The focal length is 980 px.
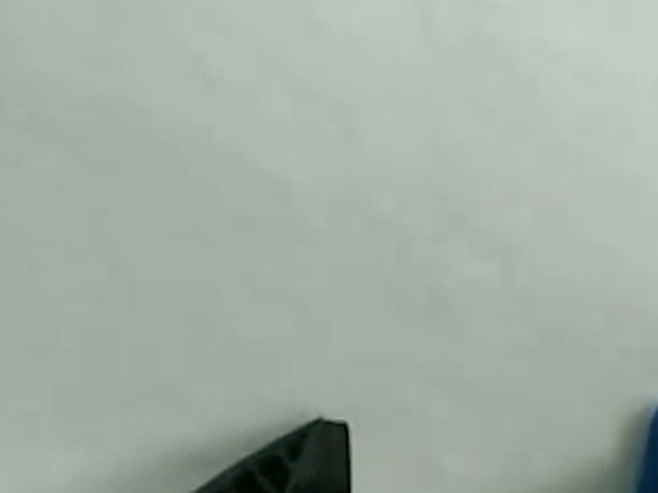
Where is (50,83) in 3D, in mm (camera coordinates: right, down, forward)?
(-36, -21, 133)

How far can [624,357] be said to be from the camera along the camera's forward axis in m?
0.14

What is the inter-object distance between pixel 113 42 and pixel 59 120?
0.01 metres

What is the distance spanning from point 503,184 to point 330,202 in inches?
0.93

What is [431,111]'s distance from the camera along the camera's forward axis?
0.426 feet

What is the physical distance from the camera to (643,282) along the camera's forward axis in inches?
5.23

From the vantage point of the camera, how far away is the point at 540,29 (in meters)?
0.13

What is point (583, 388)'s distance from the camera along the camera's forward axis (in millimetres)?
136

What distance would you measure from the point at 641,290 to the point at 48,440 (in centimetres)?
8.7

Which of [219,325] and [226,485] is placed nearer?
[226,485]

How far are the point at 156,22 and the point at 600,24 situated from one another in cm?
5.7

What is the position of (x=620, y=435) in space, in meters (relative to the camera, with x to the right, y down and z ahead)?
(0.042, 0.027, 0.136)

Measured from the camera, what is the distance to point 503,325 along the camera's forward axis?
0.14 metres

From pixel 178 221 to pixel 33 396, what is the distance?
0.03 m

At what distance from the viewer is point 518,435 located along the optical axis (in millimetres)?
138

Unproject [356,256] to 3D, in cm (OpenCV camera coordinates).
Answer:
(0.4, 0.1, 13.5)

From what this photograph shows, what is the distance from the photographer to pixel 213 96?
5.19 inches

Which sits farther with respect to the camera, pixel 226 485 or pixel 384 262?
pixel 384 262

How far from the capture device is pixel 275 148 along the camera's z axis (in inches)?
5.22
